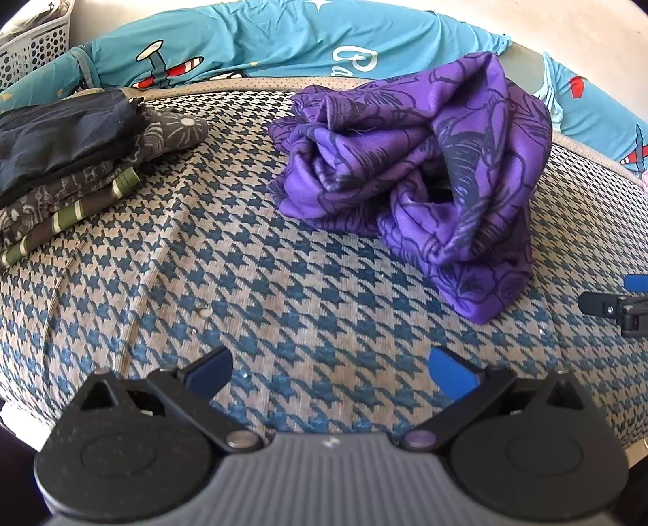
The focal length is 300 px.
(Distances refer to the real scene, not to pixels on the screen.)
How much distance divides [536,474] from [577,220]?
0.41m

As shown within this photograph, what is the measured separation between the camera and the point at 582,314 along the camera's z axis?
0.21 meters

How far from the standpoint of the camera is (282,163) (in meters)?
0.30

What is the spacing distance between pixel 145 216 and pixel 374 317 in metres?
0.22

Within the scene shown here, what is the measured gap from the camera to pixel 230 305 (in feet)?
0.64

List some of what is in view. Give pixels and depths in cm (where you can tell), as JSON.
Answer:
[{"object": "turquoise plane-print sheet", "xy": [283, 36], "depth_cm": 38.9}, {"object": "white perforated plastic basket", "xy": [32, 48]}]

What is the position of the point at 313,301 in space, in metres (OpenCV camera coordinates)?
(-0.012, 0.015, 0.203)

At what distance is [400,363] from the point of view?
18.0 cm

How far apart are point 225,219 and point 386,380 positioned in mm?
183

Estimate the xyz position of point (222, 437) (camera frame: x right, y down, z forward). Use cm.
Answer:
(-2.5, 3.7, 6.0)

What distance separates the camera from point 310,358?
17.9 centimetres

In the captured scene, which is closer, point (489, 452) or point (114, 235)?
point (489, 452)

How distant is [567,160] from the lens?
39.1cm

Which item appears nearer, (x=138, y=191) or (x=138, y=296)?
(x=138, y=296)

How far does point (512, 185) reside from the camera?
5.75 inches

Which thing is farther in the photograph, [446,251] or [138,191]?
[138,191]

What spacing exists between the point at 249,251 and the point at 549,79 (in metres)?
0.64

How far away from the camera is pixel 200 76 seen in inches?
16.32
